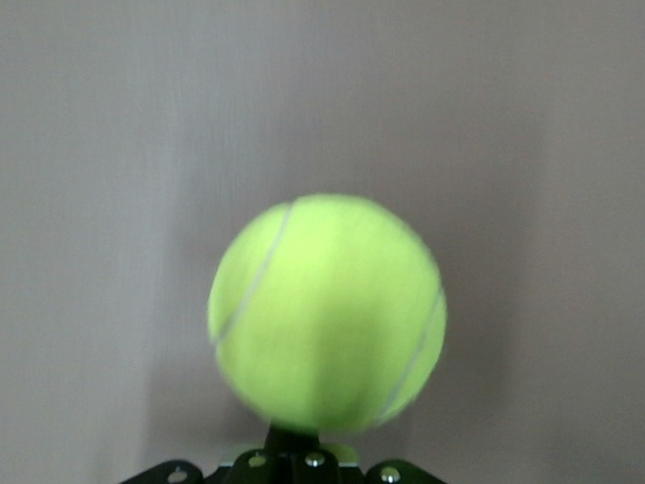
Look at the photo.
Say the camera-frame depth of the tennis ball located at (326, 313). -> Roughly 108mm.
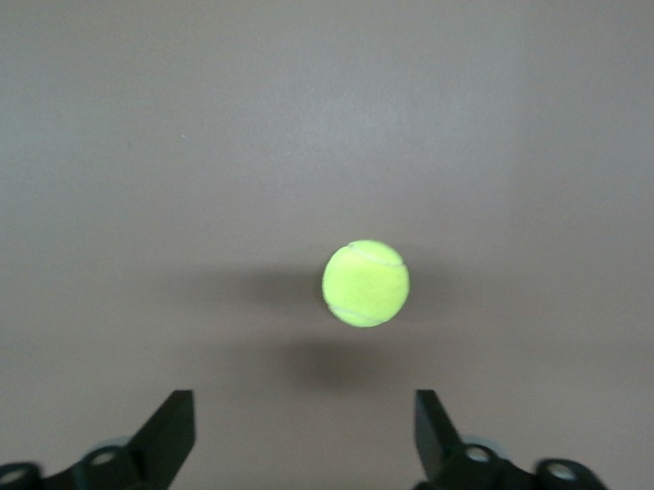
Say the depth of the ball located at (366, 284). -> Roughly 284mm.
